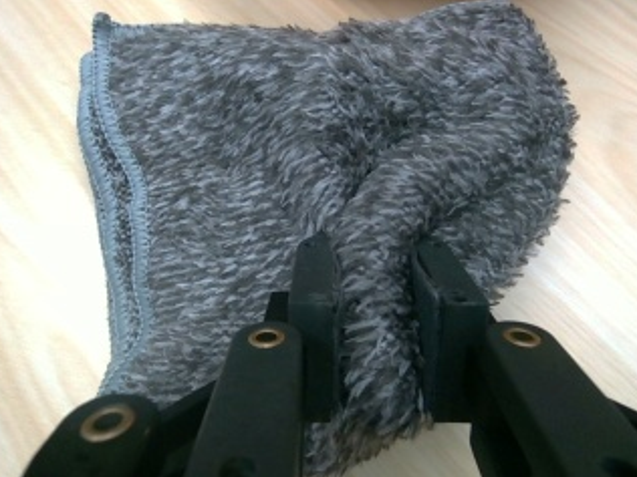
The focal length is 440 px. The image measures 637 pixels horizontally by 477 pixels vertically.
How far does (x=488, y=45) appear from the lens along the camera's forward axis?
12.9 cm

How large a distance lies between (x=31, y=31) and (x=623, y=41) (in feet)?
0.760

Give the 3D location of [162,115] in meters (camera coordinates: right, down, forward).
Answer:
(-0.045, -0.036, 0.128)

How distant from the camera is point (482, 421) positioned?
69 millimetres

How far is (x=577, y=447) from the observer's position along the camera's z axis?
0.150 ft

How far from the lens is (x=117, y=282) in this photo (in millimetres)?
110

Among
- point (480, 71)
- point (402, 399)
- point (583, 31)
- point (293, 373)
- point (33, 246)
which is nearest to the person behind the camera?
point (293, 373)

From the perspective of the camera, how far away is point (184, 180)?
0.387ft

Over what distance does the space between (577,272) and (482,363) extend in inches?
3.52

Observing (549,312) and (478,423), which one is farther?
(549,312)

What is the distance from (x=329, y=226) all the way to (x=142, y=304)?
48 mm

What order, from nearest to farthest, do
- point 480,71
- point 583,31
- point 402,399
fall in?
point 402,399 → point 480,71 → point 583,31

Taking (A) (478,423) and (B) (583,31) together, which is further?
(B) (583,31)

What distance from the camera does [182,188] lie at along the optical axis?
0.117 m

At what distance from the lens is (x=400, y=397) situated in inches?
3.18

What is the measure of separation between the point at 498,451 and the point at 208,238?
76 mm

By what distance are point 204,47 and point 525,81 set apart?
95mm

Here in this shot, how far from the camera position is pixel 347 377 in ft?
0.267

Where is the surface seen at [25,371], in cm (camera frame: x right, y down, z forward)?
(-8.7, 4.0, 13.2)

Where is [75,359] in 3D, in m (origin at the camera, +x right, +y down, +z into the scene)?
(-0.073, 0.036, 0.133)

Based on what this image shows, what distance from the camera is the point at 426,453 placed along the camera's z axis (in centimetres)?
12.1

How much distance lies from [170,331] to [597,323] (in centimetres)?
12.3

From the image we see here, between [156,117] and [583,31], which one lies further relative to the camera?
[583,31]
